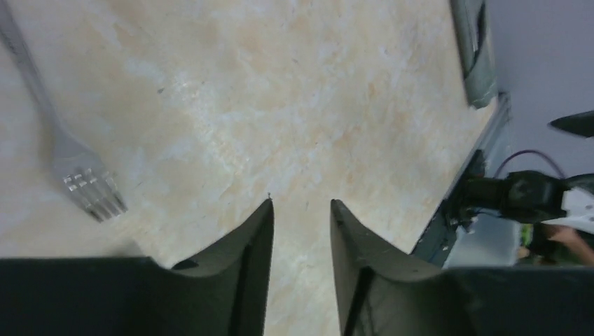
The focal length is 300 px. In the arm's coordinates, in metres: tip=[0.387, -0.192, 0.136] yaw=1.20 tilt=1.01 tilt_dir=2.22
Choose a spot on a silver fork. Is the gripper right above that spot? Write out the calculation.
Silver fork: at (79, 169)
Spot straight below the gripper: (206, 184)
Error right in the picture ≈ -0.082 m
Error up in the picture ≈ 0.014 m
Picture right, in the arm's axes = (cos(yaw), sin(yaw)) = (cos(1.20), sin(1.20)) = (0.362, 0.932)
Picture up, in the arm's axes = (-sin(yaw), cos(yaw)) = (-0.932, 0.362)
Move = error right × picture right + error up × picture up = -0.082 × (0.362, 0.932) + 0.014 × (-0.932, 0.362) = (-0.043, -0.071) m
New position = tip + move = (0.387, -0.192) + (-0.043, -0.071) = (0.344, -0.263) m
Distance to move = √((-0.043)² + (-0.071)²) = 0.083 m
Lined up (within 0.02 m)? 0.083 ≥ 0.02, so no
